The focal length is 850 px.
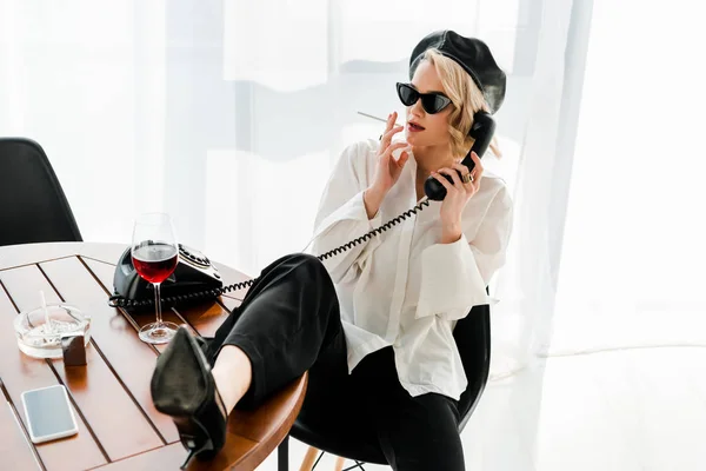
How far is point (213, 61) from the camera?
288cm

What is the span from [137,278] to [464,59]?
0.83 metres

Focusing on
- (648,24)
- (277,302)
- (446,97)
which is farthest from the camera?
(648,24)

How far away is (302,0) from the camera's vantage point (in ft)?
9.01

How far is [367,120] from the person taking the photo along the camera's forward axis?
2.91 m

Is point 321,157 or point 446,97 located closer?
point 446,97

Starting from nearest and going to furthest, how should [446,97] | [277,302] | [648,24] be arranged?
[277,302], [446,97], [648,24]

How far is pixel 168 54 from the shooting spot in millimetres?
2848

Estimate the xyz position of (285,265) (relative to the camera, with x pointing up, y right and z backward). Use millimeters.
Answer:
(-57, -129, -1624)

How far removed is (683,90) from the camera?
2779 millimetres

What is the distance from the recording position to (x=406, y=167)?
6.37ft

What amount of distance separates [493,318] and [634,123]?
802 mm

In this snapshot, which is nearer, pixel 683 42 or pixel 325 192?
pixel 325 192

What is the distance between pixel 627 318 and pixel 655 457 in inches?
26.5

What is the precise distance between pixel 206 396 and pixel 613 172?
6.79ft

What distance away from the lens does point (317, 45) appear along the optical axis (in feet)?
9.17

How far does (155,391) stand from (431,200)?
3.09 ft

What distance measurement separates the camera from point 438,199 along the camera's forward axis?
5.92 ft

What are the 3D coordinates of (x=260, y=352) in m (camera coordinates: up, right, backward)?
(-0.19, -0.15, -1.36)

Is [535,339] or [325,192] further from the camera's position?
[535,339]

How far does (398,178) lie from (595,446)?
1.18m

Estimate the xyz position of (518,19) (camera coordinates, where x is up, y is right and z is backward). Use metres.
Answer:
(0.67, 0.52, -2.66)

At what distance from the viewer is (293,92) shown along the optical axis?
2.85 metres
